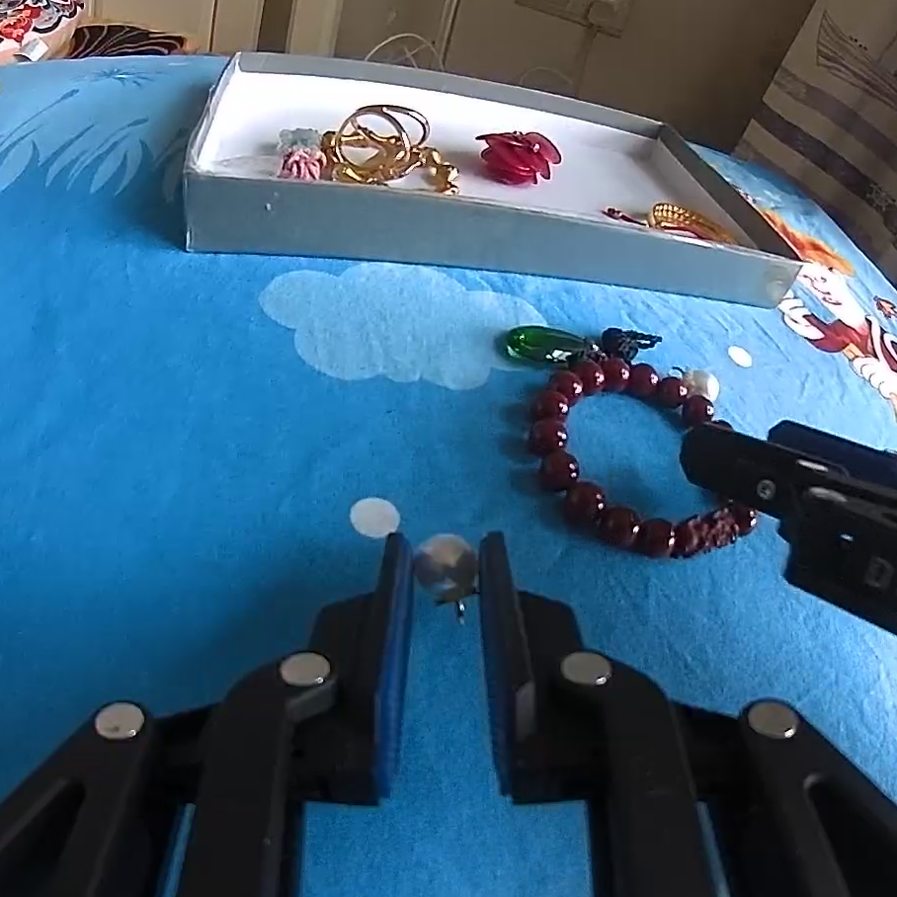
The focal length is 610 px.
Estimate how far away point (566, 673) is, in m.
0.075
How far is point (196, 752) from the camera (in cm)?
6.6
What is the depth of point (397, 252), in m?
0.222
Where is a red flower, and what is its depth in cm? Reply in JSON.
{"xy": [517, 157], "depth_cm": 28.3}
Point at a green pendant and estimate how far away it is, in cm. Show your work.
Position in the image: (538, 345)
Edges: (503, 340), (585, 349)
Apparent span = √((585 − 503)² + (349 − 340)²) = 82 px
Physical span ≈ 2.9 cm
Distance from the camera = focal length × physical span ÷ apparent span = 610 × 2.9 ÷ 82 = 21.6 cm
